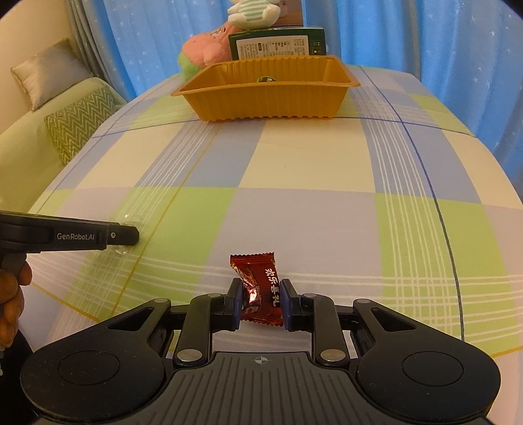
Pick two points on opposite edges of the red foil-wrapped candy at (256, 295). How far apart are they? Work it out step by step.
Physical size: about 4.2 cm
Endpoints: (253, 254), (259, 323)
Size in pixels = sqrt((259 - 253)^2 + (323 - 254)^2) = 69 px
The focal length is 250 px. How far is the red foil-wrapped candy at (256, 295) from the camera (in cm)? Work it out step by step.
Distance from the camera = focal length * physical size / size in pixels = 250 * 4.2 / 69 = 15.2 cm
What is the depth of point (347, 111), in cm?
35.6
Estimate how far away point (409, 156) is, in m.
0.267
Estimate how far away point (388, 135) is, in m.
0.303
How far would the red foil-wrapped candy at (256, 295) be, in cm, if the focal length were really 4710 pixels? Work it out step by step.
Distance from the camera = focal length * physical size / size in pixels = 4710 * 4.2 / 69 = 286.7 cm
